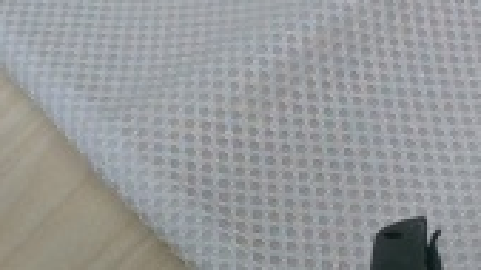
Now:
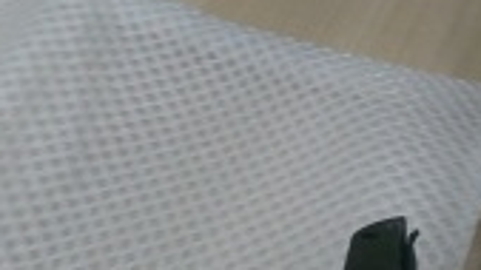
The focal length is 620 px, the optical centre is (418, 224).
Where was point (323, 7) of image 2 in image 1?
out of view
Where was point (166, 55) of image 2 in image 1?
out of view
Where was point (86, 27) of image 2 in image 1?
out of view
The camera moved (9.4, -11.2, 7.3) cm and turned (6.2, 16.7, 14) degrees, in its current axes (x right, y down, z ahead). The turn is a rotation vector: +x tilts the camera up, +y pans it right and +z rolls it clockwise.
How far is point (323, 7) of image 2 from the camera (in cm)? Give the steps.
Match in image 1: out of view, so can't triangulate
Depth ≈ 19.7 cm
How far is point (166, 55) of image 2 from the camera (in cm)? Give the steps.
Match in image 1: out of view, so can't triangulate
Depth ≈ 17.8 cm
